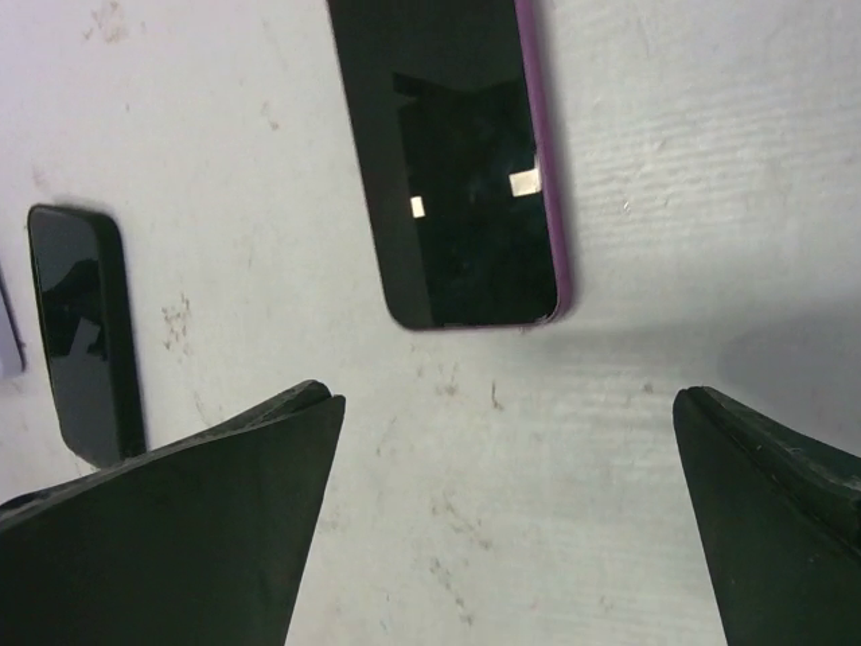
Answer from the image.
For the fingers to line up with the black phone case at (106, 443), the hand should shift 23 centimetres left.
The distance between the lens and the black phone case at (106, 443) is 33 centimetres.
